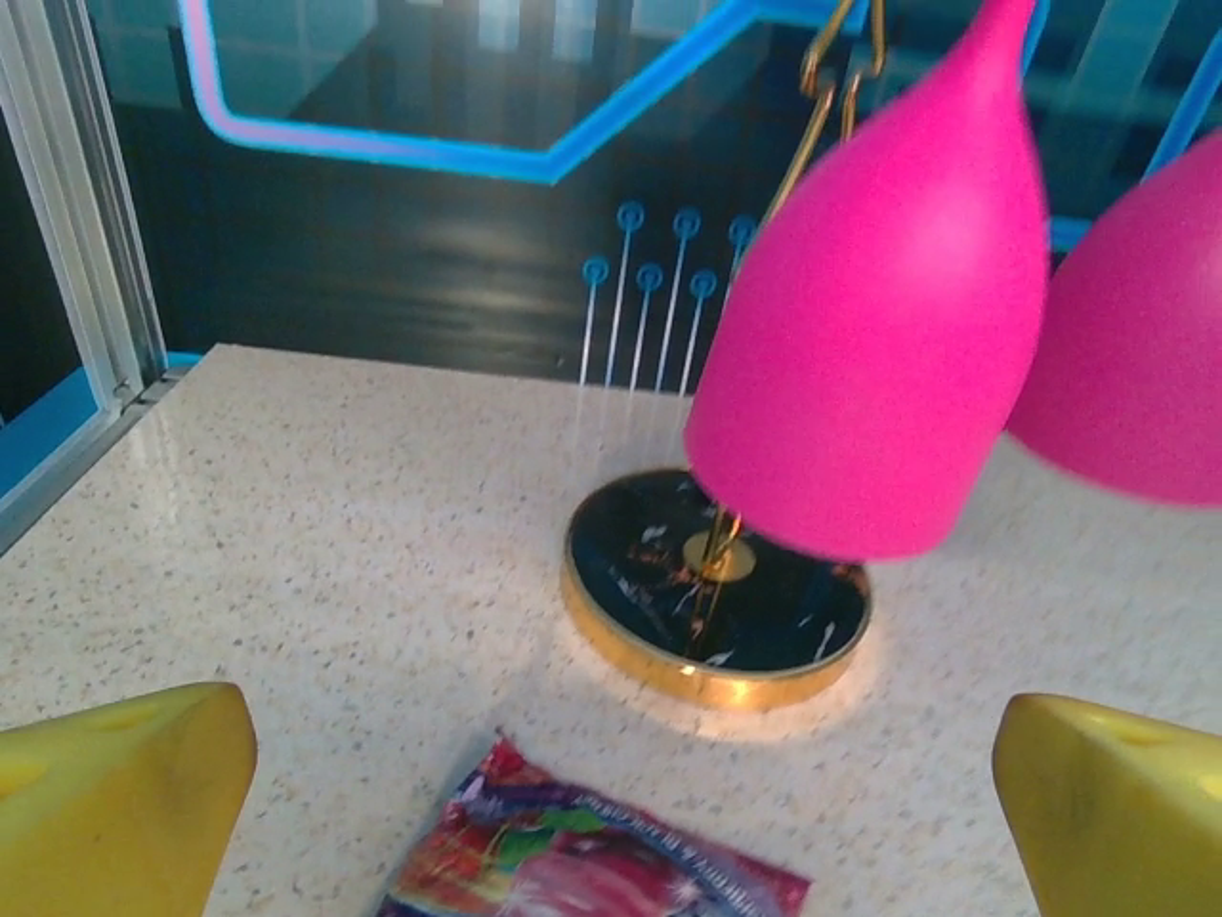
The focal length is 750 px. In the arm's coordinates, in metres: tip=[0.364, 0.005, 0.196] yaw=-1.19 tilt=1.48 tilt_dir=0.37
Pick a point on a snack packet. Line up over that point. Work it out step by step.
Snack packet: at (592, 877)
Spot straight below the gripper: below the image
Error right in the image ≈ 0.013 m
Error up in the image ≈ 0.062 m
Image right, in the arm's axes = (cos(yaw), sin(yaw)) = (cos(-1.19), sin(-1.19)) = (0.372, -0.928)
Image up, in the arm's axes = (-sin(yaw), cos(yaw)) = (0.928, 0.372)
Move = error right × image right + error up × image up = 0.013 × (0.372, -0.928) + 0.062 × (0.928, 0.372) = (0.062, 0.011) m
New position = tip + move = (0.364, 0.005) + (0.062, 0.011) = (0.426, 0.016) m
Distance to move = √(0.062² + 0.011²) = 0.063 m
Lined up to begin with (within 0.02 m)? 0.063 ≥ 0.02, so no
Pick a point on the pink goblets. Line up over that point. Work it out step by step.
Pink goblets: at (871, 323)
Spot straight below the gripper: below the image
Error right in the image ≈ 0.053 m
Error up in the image ≈ 0.096 m
Image right, in the arm's axes = (cos(yaw), sin(yaw)) = (cos(-1.19), sin(-1.19)) = (0.372, -0.928)
Image up, in the arm's axes = (-sin(yaw), cos(yaw)) = (0.928, 0.372)
Move = error right × image right + error up × image up = 0.053 × (0.372, -0.928) + 0.096 × (0.928, 0.372) = (0.109, -0.013) m
New position = tip + move = (0.364, 0.005) + (0.109, -0.013) = (0.473, -0.008) m
Distance to move = √(0.109² + (-0.013)²) = 0.110 m
Lined up to begin with (within 0.02 m)? 0.110 ≥ 0.02, so no
